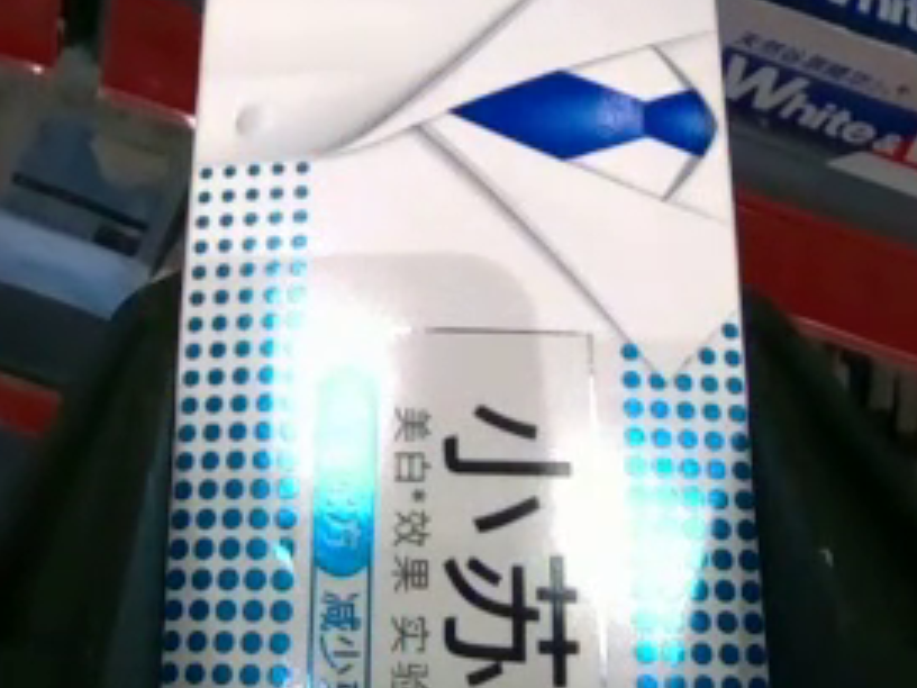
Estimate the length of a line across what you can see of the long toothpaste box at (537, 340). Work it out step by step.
Real size ≈ 5.3 cm
Edge pixels: (187, 340), (740, 340)
Apparent size = 740 - 187 = 553 px
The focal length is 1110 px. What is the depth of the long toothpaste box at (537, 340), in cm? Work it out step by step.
Depth = focal length · real size / apparent size = 1110 · 5.3 / 553 = 10.6 cm
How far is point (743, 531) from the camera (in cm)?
10.0
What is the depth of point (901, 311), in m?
0.363
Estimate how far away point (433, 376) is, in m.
0.104
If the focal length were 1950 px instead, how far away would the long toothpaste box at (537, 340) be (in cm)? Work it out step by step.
Depth = focal length · real size / apparent size = 1950 · 5.3 / 553 = 18.7 cm
